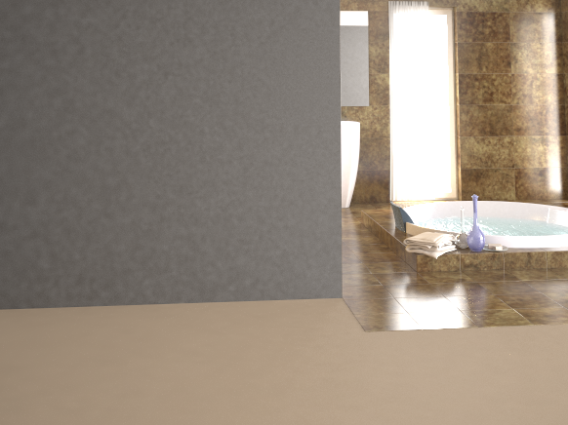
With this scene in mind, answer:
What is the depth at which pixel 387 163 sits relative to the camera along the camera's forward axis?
9.71 metres

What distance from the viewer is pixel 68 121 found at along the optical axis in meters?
5.51

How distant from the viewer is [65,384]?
4.42 m

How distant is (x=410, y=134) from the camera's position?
31.8 feet

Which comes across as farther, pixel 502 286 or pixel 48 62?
pixel 502 286

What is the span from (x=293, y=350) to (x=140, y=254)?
1.34m

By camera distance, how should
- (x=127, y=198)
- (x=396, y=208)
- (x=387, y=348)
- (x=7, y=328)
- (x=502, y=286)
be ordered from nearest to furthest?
(x=387, y=348) → (x=7, y=328) → (x=127, y=198) → (x=502, y=286) → (x=396, y=208)

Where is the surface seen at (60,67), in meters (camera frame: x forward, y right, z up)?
(5.45, -1.45, 0.91)

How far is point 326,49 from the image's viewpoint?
5623 millimetres

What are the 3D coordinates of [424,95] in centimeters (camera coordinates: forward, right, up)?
(960, 159, 129)

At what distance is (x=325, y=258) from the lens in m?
5.85

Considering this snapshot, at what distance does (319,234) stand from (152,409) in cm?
201

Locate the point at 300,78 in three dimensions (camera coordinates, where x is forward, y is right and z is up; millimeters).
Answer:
(5635, 107, 868)

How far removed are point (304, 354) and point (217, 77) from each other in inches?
71.9

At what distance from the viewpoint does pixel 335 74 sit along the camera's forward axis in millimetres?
5657

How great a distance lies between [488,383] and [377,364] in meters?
0.57

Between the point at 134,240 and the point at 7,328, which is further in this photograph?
the point at 134,240

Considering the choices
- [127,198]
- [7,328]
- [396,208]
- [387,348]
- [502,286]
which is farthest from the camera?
[396,208]

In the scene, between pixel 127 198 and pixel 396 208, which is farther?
pixel 396 208

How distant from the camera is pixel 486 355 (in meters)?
4.80

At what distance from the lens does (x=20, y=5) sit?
17.6ft

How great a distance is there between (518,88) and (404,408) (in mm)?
6440

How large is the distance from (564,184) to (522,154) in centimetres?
60
